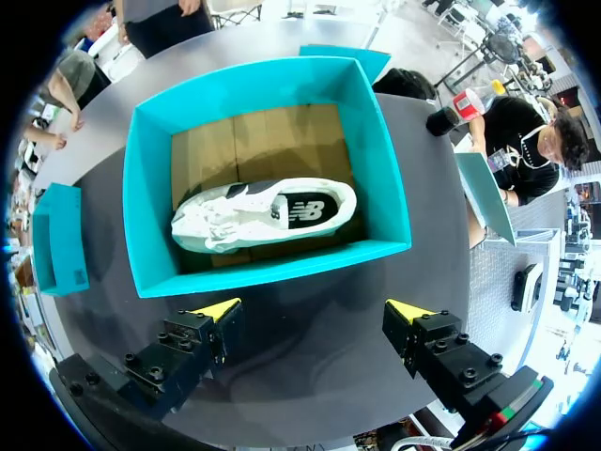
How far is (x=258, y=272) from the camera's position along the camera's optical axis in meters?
0.230

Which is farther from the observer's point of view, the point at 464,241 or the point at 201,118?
the point at 464,241

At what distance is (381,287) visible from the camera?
370mm

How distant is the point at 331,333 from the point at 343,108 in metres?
0.441

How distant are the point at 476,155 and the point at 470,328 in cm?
191.5

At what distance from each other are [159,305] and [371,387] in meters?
0.541

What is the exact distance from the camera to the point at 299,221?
11.71 inches

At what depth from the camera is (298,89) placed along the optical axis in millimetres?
287

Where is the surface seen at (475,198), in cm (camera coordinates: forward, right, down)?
(58.4, 64.2, -12.9)

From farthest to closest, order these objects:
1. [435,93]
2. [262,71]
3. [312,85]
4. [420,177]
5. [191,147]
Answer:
[435,93] → [420,177] → [191,147] → [312,85] → [262,71]

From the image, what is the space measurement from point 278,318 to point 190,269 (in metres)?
0.193

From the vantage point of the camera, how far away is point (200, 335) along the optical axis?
0.061 meters

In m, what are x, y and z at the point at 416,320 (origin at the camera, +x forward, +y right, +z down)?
(0.071, 0.045, 0.039)

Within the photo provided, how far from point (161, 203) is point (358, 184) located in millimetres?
358

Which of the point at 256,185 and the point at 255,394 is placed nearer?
the point at 256,185

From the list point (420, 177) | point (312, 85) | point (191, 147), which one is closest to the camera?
point (312, 85)

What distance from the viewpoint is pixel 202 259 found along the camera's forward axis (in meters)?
0.318

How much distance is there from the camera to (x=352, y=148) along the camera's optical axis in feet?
1.097

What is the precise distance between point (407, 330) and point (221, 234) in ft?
0.771

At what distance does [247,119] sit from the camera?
32.7 centimetres

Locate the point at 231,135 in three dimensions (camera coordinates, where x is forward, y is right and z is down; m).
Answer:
(0.323, -0.158, -0.182)

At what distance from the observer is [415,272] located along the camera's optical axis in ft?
1.253

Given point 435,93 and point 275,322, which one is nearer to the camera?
point 275,322
